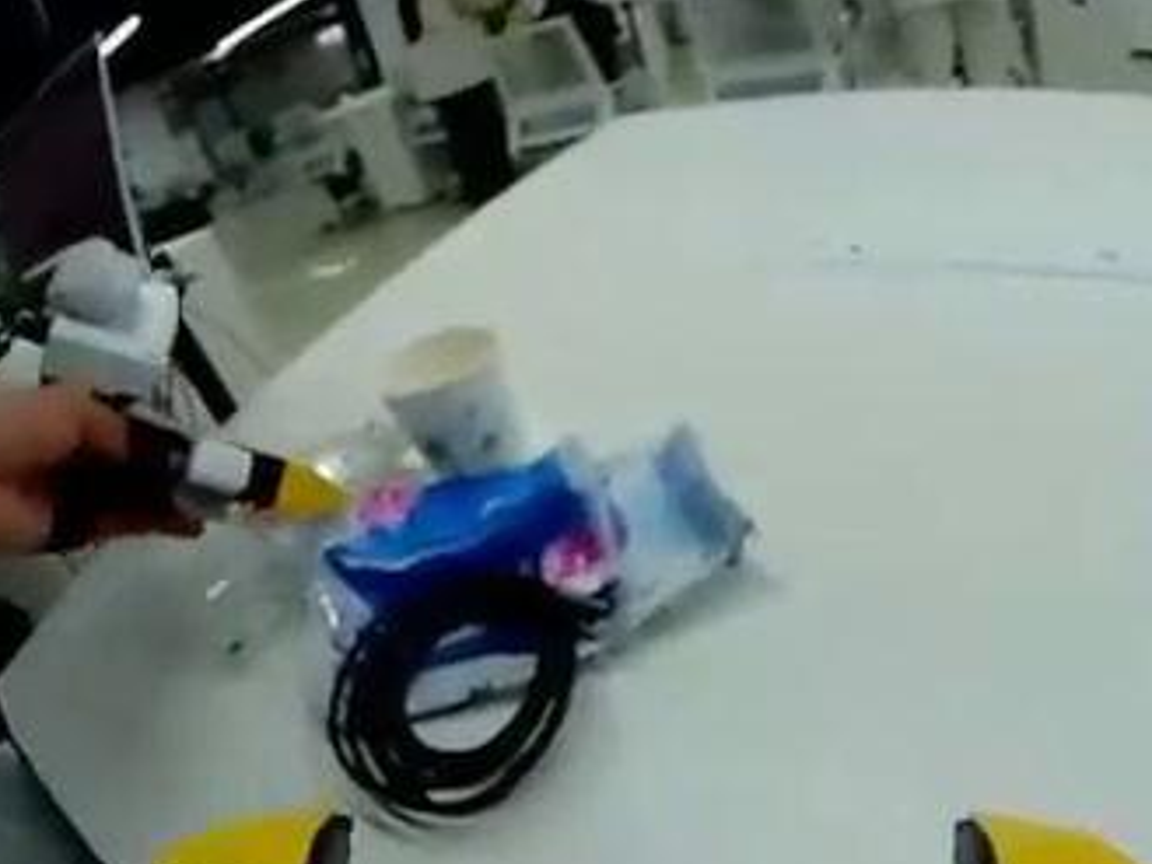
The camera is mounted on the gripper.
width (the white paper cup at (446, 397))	6.1 centimetres
